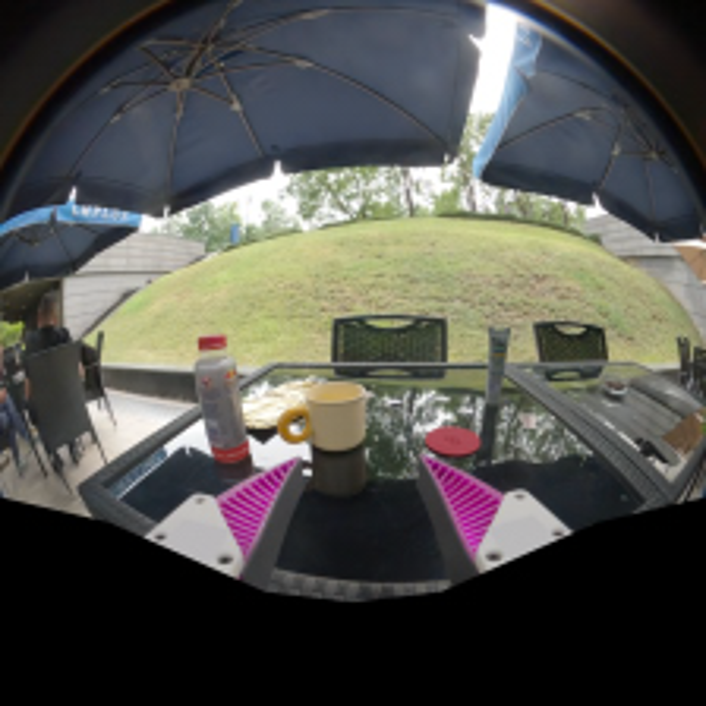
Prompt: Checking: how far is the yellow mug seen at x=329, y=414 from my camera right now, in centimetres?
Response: 36.3 cm.

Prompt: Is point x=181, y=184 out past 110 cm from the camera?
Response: Yes.

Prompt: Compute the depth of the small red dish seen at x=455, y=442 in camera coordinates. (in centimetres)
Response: 38.7 cm.

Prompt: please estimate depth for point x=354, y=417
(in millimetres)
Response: 375 mm.

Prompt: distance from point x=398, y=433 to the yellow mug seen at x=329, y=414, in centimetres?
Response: 13.9 cm.

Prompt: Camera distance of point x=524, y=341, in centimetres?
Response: 291.0 cm.

